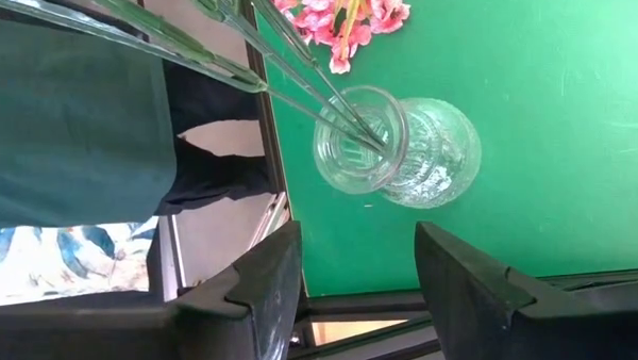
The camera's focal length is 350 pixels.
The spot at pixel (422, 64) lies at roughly 27 centimetres from the camera.
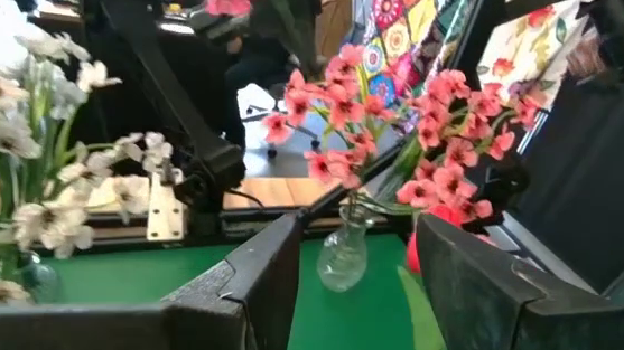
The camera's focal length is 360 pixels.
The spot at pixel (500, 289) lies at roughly 6 centimetres from the camera.
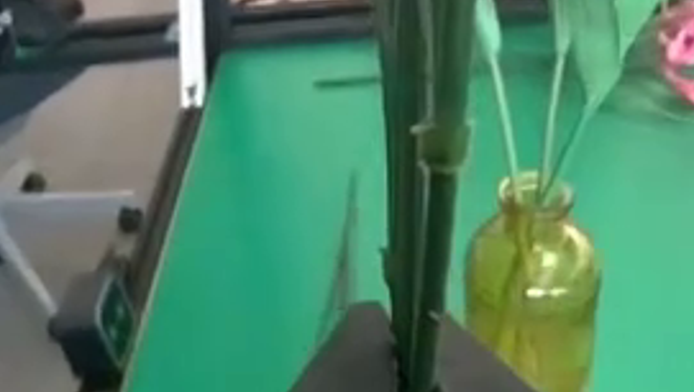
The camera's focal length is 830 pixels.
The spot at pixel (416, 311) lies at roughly 9 centimetres from the camera.
